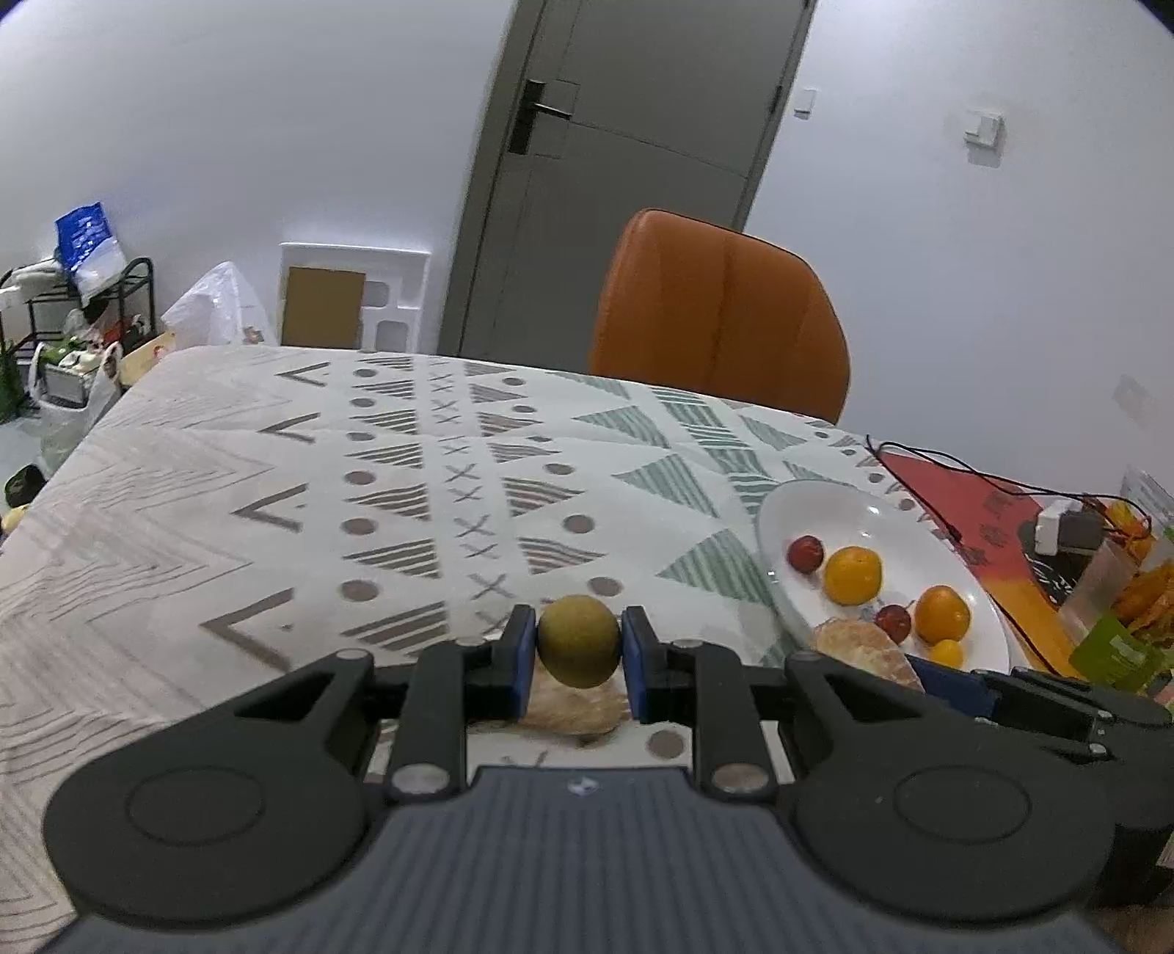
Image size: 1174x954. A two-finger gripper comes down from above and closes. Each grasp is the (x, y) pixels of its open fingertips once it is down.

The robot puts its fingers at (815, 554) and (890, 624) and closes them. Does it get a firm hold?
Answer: No

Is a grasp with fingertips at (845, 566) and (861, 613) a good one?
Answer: Yes

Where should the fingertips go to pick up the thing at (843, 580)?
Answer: [[817, 581], [878, 599]]

